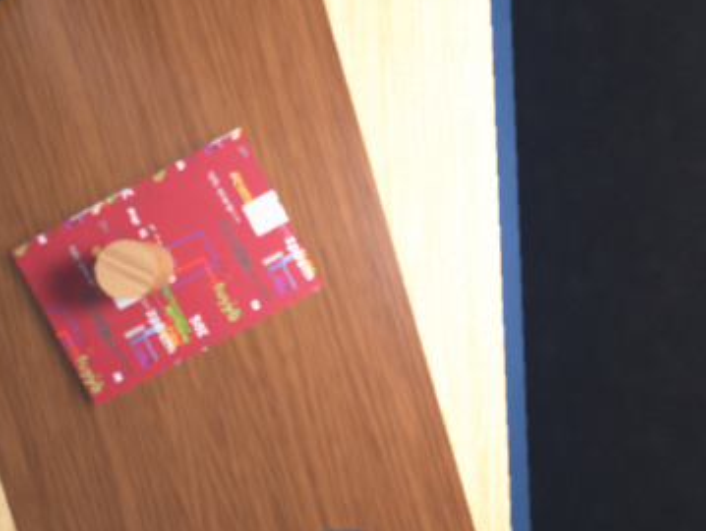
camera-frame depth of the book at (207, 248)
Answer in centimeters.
37.1
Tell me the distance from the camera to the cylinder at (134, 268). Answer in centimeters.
32.0
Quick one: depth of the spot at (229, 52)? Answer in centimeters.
38.2
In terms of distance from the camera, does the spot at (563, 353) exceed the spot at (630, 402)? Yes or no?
yes
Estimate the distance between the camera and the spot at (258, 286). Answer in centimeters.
37.5
